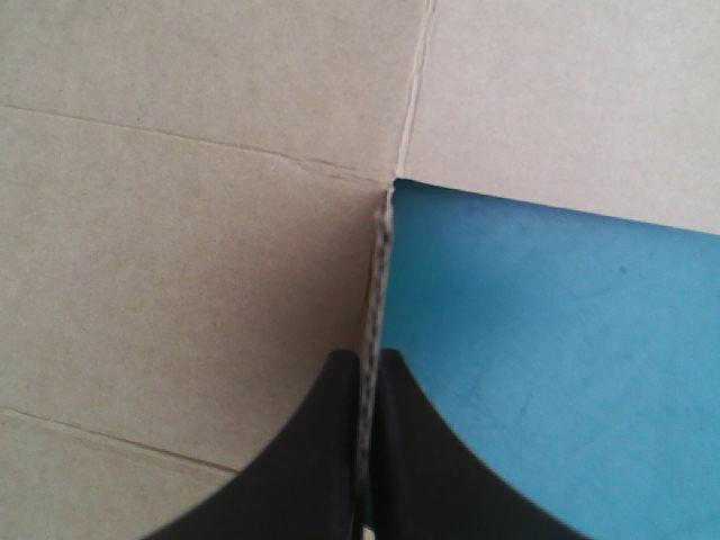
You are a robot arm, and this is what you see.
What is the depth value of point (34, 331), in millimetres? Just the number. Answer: 195
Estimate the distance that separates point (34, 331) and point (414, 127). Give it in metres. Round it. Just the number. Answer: 0.15
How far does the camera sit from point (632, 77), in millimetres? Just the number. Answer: 173
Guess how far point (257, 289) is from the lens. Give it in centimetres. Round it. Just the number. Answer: 19
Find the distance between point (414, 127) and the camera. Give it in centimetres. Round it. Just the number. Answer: 18
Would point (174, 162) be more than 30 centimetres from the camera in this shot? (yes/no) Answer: no
